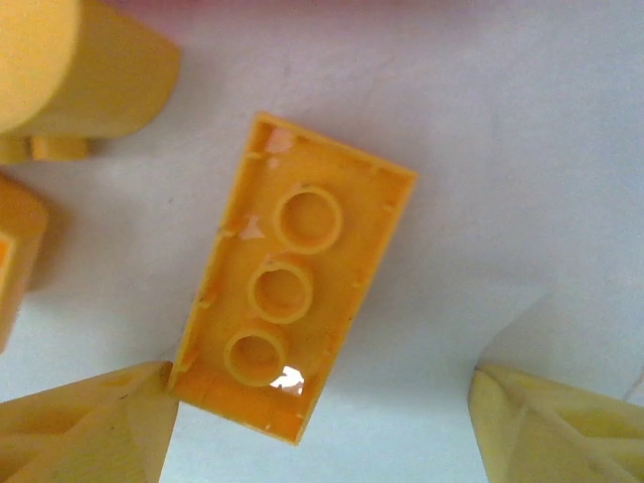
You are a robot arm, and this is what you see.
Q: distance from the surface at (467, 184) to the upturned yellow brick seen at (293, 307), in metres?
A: 0.045
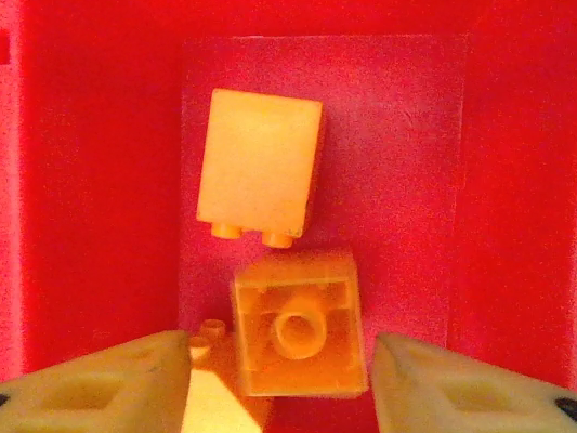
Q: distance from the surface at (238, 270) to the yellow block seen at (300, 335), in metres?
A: 0.045
